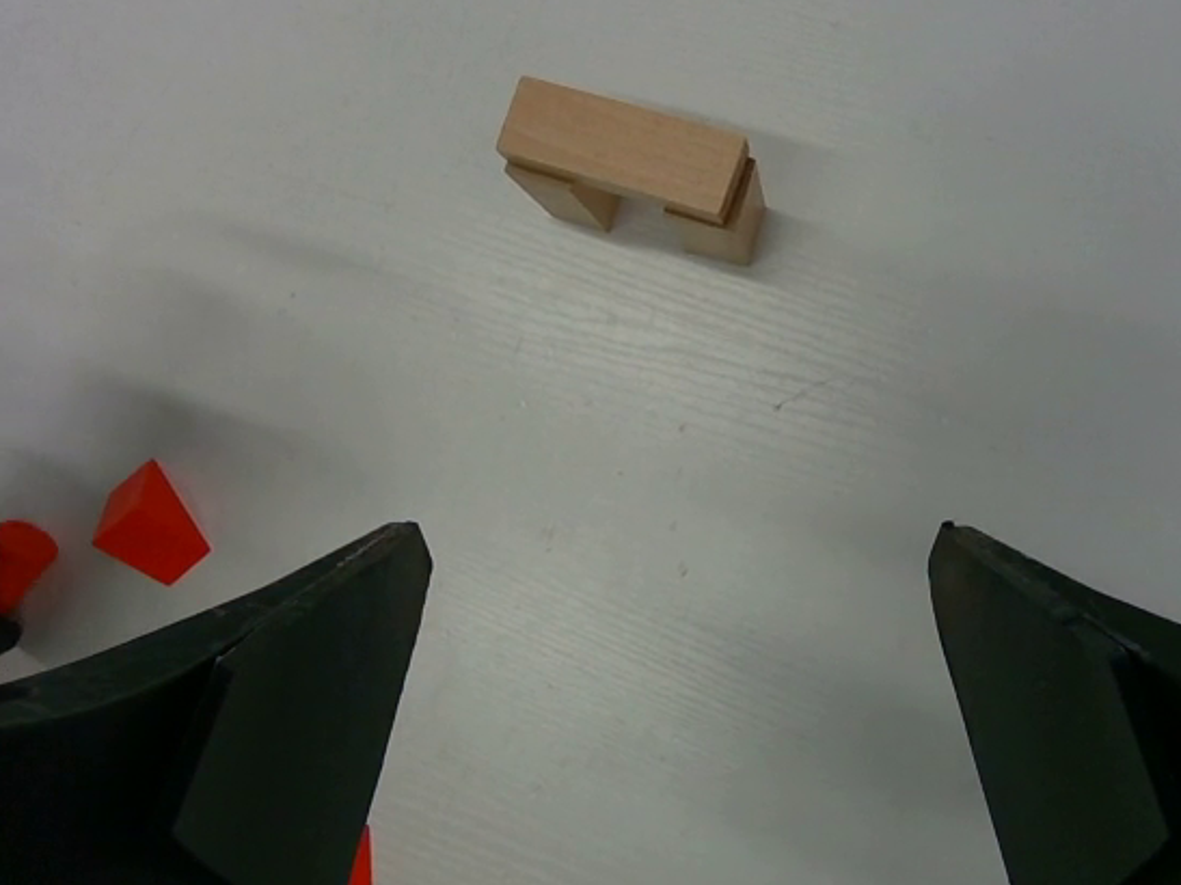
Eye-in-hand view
Splitting the photo down the middle, which half would be safe to throw away if the red block near (150, 534) is needed, left or right? Return JSON. Answer: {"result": "right"}
Measuring in pixels up from the bottom edge of the photo, is the tan rectangular wooden block near (609, 145) at a lesser height than the red block near (150, 534)? Return JSON. Answer: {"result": "no"}
Using pixel coordinates with the origin at the top-left corner, does the red block near (150, 534) have a larger x value than the tan rectangular wooden block near (609, 145)? Return JSON. Answer: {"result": "no"}
Which side of the photo, top or bottom, should a crop start from so that the tan rectangular wooden block near (609, 145) disappears before the red block near (150, 534)? Return JSON. Answer: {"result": "top"}
